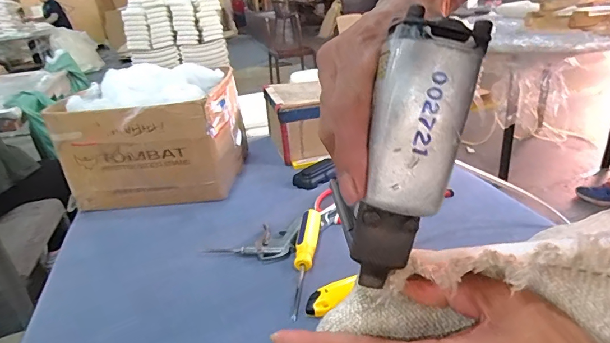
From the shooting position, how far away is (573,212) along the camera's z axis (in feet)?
6.836

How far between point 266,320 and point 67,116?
19.01 inches

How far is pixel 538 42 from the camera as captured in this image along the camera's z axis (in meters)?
1.857

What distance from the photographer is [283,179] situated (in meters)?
0.830

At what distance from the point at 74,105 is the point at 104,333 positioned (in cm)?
39.6

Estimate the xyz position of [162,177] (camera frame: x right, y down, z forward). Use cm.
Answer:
(-25.7, 1.1, 73.4)

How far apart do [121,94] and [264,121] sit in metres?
1.311

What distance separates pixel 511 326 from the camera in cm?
19.1

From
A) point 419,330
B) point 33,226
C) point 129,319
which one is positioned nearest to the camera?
point 419,330

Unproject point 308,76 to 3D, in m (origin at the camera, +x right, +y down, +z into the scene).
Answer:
(0.021, -0.645, 2.773)

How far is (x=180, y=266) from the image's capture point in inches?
24.26

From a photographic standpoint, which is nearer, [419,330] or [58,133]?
[419,330]

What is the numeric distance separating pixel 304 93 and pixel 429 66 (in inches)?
29.96

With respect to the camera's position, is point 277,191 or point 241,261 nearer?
point 241,261

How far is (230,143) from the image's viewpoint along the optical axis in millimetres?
798

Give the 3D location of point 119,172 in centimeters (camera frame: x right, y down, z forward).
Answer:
(-33.2, 0.2, 72.9)

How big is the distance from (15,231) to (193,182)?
3.052 feet

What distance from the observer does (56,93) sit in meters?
2.226

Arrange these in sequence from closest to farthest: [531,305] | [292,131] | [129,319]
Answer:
[531,305]
[129,319]
[292,131]

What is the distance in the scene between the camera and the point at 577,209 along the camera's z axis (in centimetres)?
207.7

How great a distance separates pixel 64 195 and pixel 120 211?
3.319 feet

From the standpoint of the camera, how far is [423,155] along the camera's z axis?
7.32 inches

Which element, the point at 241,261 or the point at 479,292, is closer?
the point at 479,292
